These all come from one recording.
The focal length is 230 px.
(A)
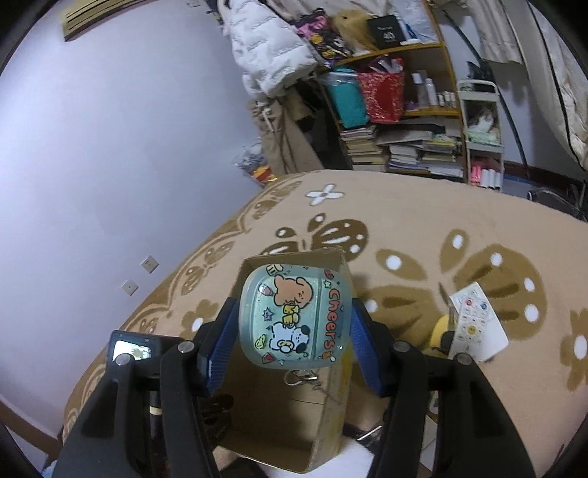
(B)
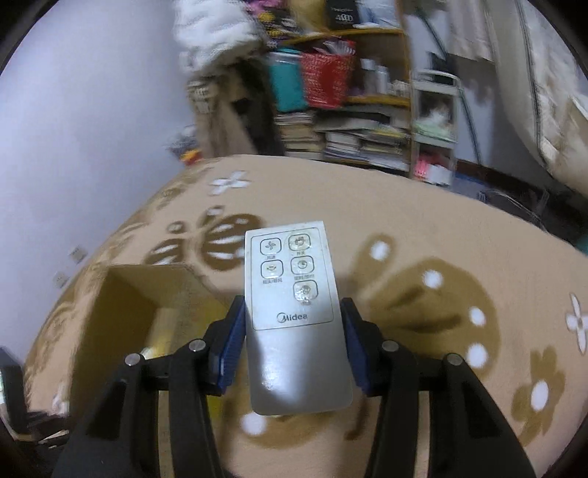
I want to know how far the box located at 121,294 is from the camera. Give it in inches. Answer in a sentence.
The camera is separated from the box located at 121,294 by 8.8 inches.

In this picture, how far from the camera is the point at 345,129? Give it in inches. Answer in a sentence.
The distance between the lens and the point at 345,129 is 37.3 inches.

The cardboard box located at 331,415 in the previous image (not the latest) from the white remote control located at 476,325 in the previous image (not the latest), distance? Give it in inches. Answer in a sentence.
The actual distance between the cardboard box located at 331,415 in the previous image (not the latest) and the white remote control located at 476,325 in the previous image (not the latest) is close to 7.5 inches.

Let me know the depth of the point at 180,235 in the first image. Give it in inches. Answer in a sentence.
The image puts the point at 180,235 in the first image at a depth of 50.7 inches.

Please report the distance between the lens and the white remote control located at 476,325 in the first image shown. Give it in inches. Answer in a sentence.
The image puts the white remote control located at 476,325 in the first image shown at a depth of 7.4 inches.

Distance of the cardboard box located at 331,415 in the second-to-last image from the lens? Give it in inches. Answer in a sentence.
The cardboard box located at 331,415 in the second-to-last image is at a depth of 6.5 inches.

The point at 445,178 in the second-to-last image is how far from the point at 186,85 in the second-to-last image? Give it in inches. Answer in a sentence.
Between the point at 186,85 in the second-to-last image and the point at 445,178 in the second-to-last image, the distance is 63.1 inches.

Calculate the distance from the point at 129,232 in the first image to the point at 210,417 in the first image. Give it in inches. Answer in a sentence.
From the point at 129,232 in the first image to the point at 210,417 in the first image it is 51.2 inches.

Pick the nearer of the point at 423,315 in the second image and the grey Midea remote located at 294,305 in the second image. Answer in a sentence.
Between the point at 423,315 in the second image and the grey Midea remote located at 294,305 in the second image, the lens is nearest to the grey Midea remote located at 294,305 in the second image.

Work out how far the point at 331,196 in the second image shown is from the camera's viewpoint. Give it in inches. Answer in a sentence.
The distance between the lens and the point at 331,196 in the second image shown is 14.2 inches.

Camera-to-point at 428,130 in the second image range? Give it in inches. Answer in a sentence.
The distance from the camera to the point at 428,130 in the second image is 27.9 inches.

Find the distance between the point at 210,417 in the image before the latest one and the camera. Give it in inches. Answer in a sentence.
The point at 210,417 in the image before the latest one has a depth from the camera of 6.2 inches.

